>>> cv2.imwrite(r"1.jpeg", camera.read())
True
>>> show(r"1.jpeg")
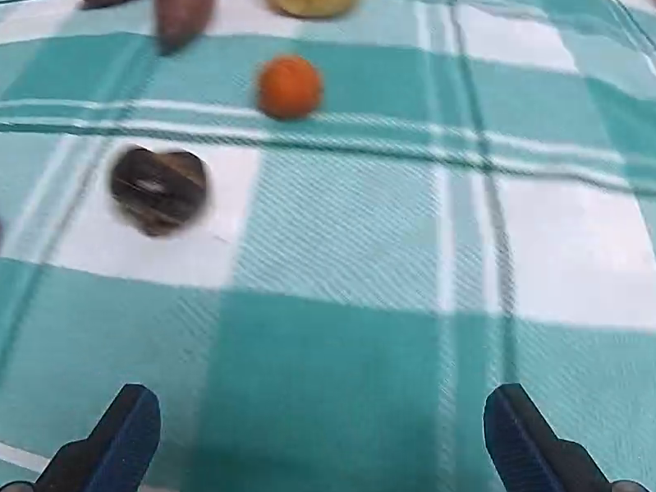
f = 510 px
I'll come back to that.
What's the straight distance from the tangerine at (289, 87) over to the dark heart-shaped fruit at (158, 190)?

84 millimetres

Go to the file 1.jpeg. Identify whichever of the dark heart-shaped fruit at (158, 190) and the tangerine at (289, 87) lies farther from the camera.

The tangerine

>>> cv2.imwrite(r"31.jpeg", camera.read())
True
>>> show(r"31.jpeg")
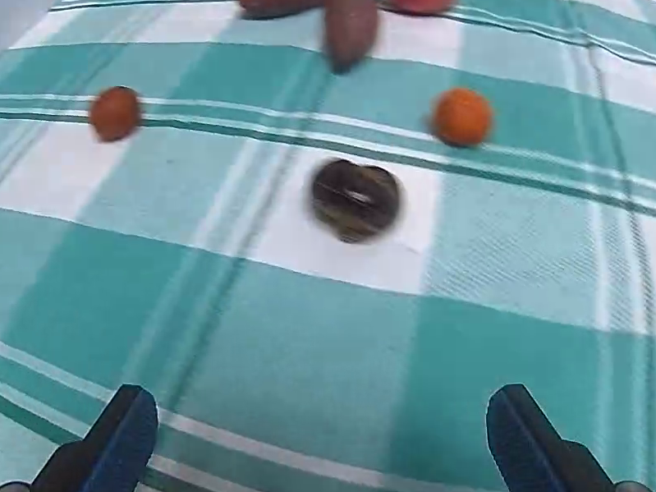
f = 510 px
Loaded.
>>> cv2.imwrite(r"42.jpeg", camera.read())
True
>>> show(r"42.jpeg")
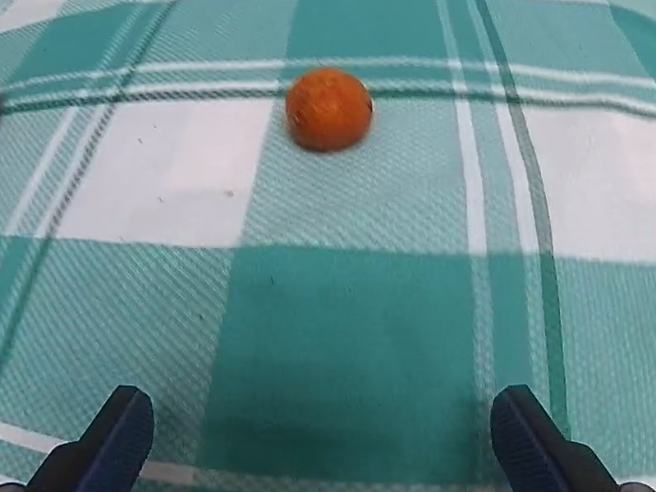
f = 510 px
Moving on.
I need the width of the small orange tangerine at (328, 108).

32 millimetres

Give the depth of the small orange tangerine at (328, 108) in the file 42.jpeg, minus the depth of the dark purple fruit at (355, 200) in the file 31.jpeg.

-28 millimetres

